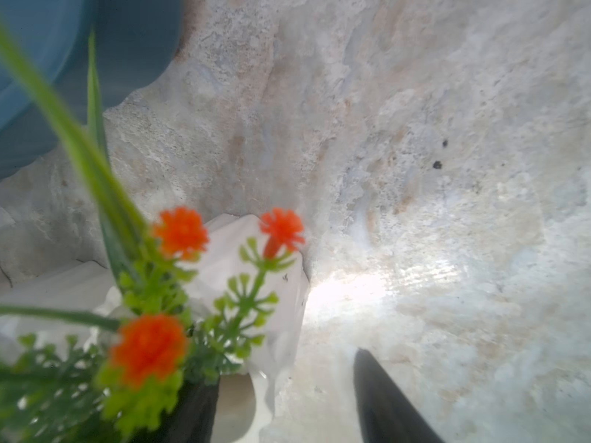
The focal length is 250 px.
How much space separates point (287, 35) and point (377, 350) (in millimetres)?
192

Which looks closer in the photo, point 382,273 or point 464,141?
point 464,141

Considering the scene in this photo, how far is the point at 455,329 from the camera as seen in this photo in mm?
161

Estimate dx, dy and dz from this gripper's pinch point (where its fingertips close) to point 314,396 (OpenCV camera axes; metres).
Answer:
(0.016, 0.083, 0.108)

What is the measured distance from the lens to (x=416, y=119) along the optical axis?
0.127 metres

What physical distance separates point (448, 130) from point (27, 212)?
0.309 meters

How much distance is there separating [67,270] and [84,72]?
0.170 m

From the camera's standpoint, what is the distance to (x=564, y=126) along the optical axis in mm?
116

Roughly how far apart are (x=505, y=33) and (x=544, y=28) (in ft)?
0.046

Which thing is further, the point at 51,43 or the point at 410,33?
the point at 410,33

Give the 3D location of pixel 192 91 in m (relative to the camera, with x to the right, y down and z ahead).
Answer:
(-0.061, -0.071, 0.146)

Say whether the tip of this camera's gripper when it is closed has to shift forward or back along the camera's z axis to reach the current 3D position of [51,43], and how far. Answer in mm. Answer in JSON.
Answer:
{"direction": "back", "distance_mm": 21}

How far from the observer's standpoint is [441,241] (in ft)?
0.471

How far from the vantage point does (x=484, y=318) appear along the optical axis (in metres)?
0.155

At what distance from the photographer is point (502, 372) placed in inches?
6.44

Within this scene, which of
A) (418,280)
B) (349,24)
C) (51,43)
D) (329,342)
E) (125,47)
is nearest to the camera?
(51,43)

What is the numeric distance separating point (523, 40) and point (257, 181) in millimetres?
140

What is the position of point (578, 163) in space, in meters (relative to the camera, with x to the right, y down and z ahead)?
(0.132, -0.025, 0.119)

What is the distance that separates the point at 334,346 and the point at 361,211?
0.100 meters

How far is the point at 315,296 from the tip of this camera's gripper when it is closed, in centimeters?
8.1

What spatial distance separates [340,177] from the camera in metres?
0.143

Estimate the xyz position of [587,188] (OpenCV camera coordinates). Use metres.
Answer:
(0.139, -0.014, 0.121)

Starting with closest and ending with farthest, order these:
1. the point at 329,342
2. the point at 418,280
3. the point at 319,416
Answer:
1. the point at 418,280
2. the point at 329,342
3. the point at 319,416

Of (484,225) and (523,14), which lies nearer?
(523,14)

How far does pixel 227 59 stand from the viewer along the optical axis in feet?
0.448

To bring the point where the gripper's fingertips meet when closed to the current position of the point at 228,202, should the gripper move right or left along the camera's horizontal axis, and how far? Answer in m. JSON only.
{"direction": "left", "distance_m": 0.043}

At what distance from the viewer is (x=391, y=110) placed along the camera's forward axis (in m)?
0.128
